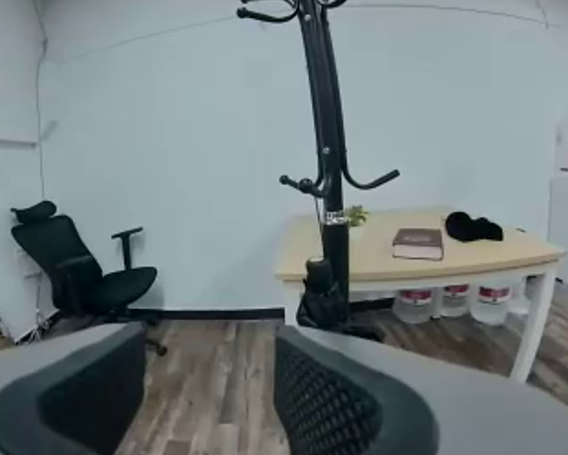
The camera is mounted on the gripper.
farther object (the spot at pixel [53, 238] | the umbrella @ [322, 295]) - The spot at pixel [53, 238].
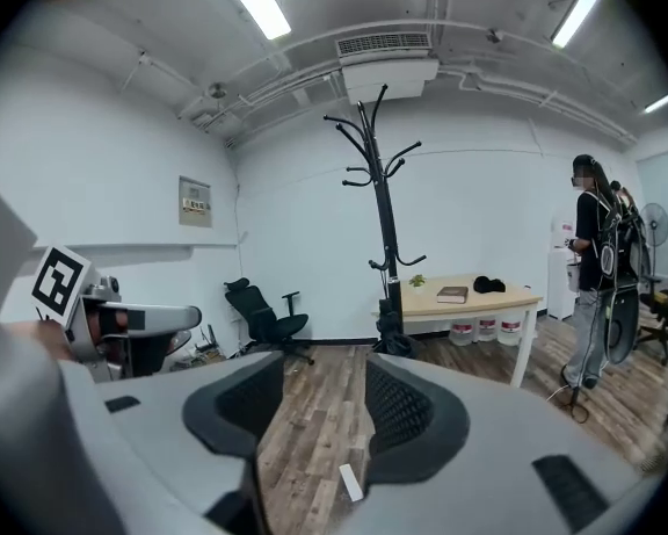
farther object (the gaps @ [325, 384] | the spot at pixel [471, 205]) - The spot at pixel [471, 205].
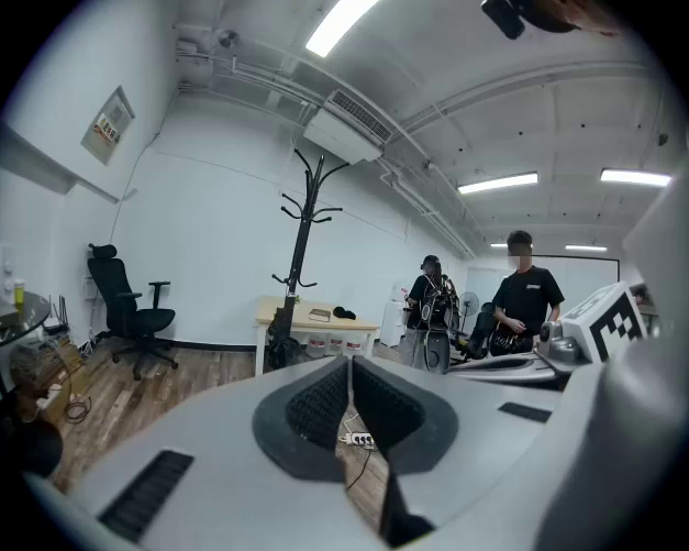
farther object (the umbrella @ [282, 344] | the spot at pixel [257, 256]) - The spot at pixel [257, 256].
